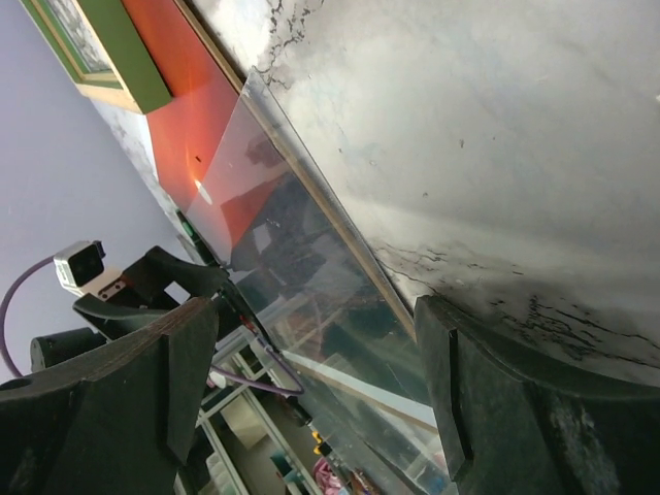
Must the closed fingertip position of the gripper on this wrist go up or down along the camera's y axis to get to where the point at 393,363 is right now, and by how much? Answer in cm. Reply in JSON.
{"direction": "down", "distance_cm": 4.1}

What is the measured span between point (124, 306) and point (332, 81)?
453 millimetres

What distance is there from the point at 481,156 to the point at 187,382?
0.321ft

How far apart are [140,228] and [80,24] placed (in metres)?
0.507

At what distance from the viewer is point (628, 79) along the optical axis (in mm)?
61

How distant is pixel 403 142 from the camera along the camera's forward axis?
0.110 meters

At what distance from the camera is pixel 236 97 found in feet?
0.566

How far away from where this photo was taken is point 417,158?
0.109 meters

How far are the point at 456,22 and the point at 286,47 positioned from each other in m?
0.066

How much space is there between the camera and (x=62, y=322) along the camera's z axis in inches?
31.06

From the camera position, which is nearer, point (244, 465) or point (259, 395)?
point (244, 465)

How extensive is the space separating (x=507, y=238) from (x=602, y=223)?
24 mm

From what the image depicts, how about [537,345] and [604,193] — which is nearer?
[604,193]

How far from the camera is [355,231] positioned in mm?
163

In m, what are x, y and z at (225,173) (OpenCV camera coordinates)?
(-0.069, -0.049, 0.259)

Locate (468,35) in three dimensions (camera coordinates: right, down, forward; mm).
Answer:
(26, -41, 77)

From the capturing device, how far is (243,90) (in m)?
0.165

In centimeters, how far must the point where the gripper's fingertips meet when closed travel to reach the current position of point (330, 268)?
5.8

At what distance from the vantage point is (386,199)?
5.22 inches

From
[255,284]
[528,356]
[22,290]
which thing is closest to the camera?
[528,356]

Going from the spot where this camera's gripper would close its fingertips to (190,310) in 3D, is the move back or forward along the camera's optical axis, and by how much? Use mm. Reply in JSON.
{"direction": "back", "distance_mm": 27}

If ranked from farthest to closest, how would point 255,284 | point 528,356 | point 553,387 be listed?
1. point 255,284
2. point 528,356
3. point 553,387

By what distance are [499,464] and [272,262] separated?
23.7cm

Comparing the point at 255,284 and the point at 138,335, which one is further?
the point at 255,284

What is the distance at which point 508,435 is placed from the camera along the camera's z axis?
7.2 cm

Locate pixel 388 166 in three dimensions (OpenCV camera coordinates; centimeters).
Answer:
(1.7, -2.5, 12.1)

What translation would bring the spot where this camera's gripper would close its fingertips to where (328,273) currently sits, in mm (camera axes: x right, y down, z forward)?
(4, -7, 64)
